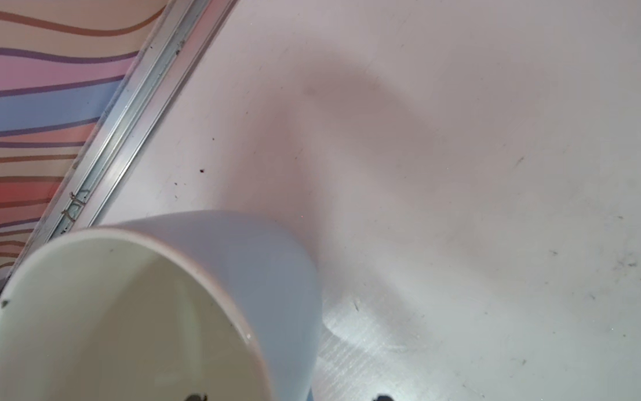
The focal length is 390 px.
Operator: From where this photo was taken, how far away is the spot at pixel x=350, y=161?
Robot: 17.8 centimetres.
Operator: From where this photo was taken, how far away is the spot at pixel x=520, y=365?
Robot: 17.1 centimetres.
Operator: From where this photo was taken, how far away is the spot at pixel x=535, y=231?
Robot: 16.7 centimetres.
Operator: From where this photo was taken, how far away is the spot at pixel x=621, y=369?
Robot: 16.5 centimetres.
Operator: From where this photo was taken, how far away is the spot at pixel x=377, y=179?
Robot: 17.7 centimetres.
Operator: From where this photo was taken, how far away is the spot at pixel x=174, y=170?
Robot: 19.5 centimetres.
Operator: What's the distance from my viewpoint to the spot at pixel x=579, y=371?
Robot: 16.7 centimetres.
